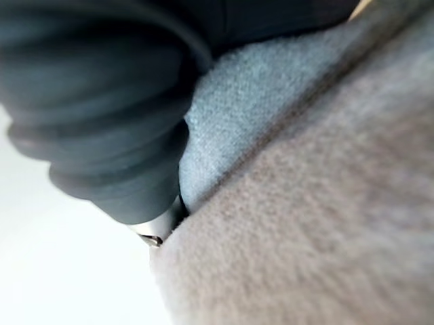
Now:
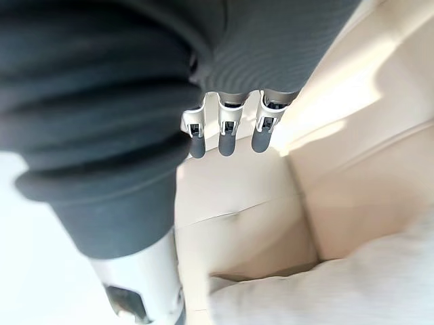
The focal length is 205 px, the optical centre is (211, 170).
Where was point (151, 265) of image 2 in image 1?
moved
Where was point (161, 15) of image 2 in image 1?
on the gripper
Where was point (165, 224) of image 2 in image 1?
on the gripper
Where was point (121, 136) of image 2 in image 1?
on the gripper
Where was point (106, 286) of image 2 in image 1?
on the gripper
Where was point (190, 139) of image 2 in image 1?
on the gripper
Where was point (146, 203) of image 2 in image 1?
on the gripper
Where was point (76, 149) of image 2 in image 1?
on the gripper
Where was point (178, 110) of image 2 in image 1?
on the gripper
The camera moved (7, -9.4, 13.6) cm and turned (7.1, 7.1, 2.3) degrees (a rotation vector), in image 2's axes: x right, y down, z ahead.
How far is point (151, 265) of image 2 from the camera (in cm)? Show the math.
Match in image 1: it moved, so can't triangulate
Depth ≈ 6.7 cm
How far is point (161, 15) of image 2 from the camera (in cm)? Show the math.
Match in image 1: it moves with the camera, so can't triangulate
Depth ≈ 3.8 cm
